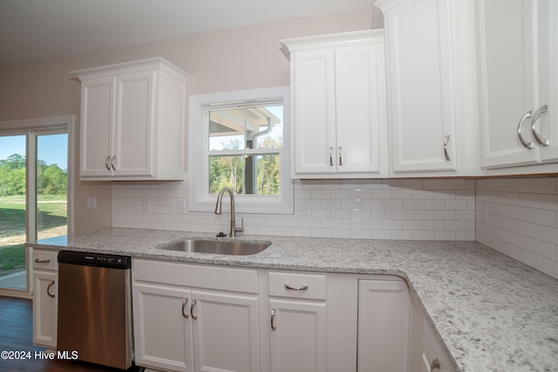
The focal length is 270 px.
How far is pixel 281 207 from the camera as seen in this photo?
2.28 m

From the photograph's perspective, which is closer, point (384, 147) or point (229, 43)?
point (384, 147)

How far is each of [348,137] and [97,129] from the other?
6.91 ft

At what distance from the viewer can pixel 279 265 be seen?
151 cm

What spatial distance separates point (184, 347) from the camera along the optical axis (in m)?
1.71

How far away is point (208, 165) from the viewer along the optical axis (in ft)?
8.40

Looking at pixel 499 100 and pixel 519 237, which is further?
pixel 519 237

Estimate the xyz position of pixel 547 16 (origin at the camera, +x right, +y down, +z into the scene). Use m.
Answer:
(0.83, -0.52, 0.82)

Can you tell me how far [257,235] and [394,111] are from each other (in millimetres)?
1422

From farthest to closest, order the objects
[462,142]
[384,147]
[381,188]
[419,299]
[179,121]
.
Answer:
[179,121]
[381,188]
[384,147]
[462,142]
[419,299]

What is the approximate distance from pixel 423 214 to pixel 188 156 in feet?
6.74

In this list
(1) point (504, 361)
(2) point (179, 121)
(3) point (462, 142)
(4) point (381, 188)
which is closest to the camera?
(1) point (504, 361)

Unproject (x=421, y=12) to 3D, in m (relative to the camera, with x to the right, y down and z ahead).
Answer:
(0.79, -0.96, 1.49)

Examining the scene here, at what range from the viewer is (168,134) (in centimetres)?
231

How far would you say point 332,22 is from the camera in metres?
2.19

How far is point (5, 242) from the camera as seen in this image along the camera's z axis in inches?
129

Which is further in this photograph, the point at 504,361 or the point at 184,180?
the point at 184,180

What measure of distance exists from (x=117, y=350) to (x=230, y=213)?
4.03 ft

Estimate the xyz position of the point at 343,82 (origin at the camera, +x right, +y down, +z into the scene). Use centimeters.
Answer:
(43, -70, 181)

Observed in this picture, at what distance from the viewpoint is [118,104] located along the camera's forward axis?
7.35ft

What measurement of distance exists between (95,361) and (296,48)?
2588 mm

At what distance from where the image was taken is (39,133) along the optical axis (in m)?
3.09

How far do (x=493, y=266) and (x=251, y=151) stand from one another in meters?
1.88
